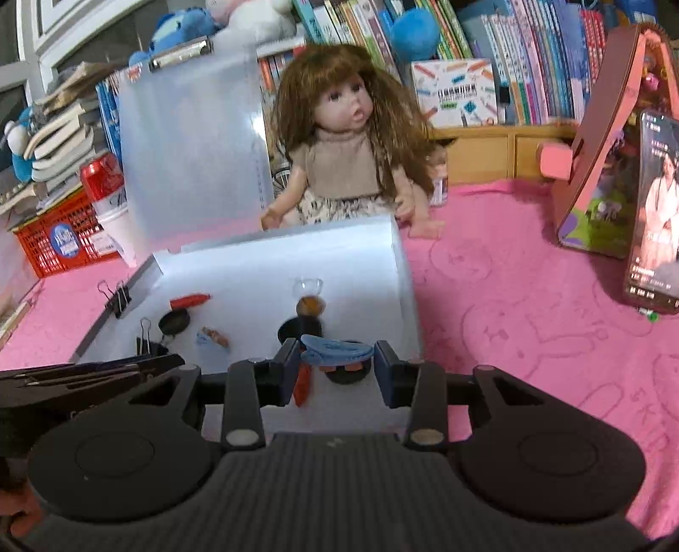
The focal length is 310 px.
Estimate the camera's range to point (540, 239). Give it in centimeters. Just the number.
29.2
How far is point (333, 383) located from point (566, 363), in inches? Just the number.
6.5
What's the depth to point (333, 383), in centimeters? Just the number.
20.1
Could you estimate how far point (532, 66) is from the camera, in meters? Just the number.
0.325
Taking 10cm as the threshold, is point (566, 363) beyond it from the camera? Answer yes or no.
yes
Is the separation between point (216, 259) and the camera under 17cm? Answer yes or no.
no
